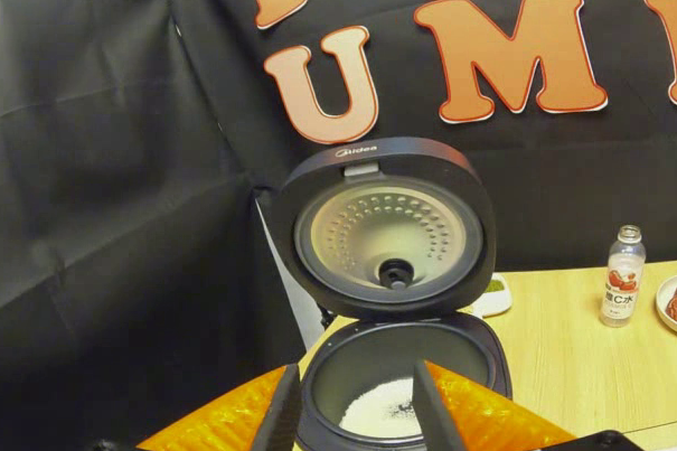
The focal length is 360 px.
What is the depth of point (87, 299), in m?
0.582
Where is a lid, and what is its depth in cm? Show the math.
Location: (381, 210)
Edges: (273, 236), (493, 221)
Size in pixels = √((493 - 273)² + (236 - 221)²) = 221 px
Actual size ≈ 23.0 cm
Depth = focal length · actual size / size in pixels = 360 · 23.0 / 221 = 37.5 cm
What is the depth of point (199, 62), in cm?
94.8
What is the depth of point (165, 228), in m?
0.803
